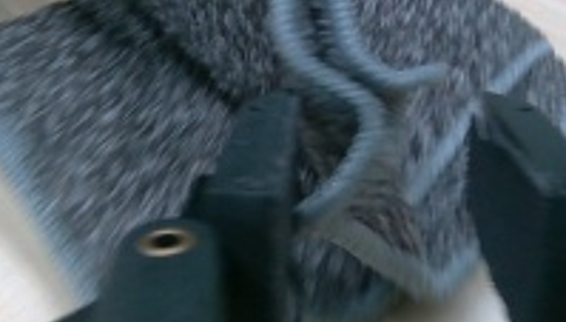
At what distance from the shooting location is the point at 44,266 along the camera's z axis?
0.536ft

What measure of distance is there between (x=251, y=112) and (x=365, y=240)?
0.039m

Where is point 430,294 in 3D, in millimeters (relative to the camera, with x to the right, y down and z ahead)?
(31, 28, 130)

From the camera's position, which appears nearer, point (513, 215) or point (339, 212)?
point (513, 215)

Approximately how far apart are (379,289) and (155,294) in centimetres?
9.0

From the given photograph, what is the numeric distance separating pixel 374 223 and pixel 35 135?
9.7 centimetres

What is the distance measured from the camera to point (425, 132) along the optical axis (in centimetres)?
14.5

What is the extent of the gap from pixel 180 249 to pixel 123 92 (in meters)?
0.113

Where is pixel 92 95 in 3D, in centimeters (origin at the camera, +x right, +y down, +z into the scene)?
(-5.2, -1.8, 17.3)

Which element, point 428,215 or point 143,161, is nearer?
point 428,215

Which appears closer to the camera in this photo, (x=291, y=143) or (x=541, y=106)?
(x=291, y=143)

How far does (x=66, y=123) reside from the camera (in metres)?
0.168

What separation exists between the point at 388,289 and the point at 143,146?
71mm

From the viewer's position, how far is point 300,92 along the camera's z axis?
0.323 ft

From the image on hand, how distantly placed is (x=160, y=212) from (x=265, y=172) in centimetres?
7.3

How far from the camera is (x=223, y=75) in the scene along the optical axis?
164mm

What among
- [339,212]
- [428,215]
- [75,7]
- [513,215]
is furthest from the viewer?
[75,7]

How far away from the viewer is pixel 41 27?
187 millimetres

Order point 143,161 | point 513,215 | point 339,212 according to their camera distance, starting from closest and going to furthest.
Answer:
1. point 513,215
2. point 339,212
3. point 143,161

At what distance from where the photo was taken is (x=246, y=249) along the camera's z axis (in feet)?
0.239

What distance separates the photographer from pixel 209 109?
0.555 ft

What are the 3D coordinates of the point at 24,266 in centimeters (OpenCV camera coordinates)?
(-6.4, 2.6, 16.4)

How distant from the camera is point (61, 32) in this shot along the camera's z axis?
186 mm
